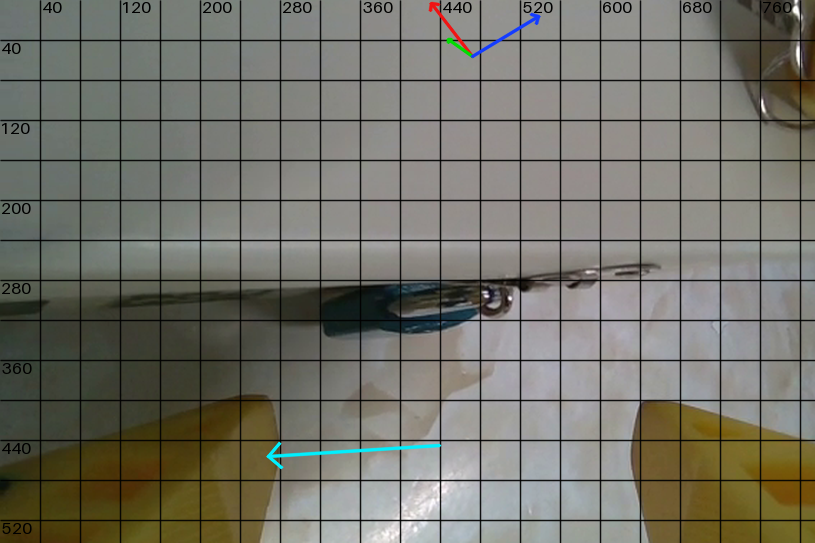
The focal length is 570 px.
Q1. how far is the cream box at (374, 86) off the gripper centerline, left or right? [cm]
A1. left: 0.7 cm

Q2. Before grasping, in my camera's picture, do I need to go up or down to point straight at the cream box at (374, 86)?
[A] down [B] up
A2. B

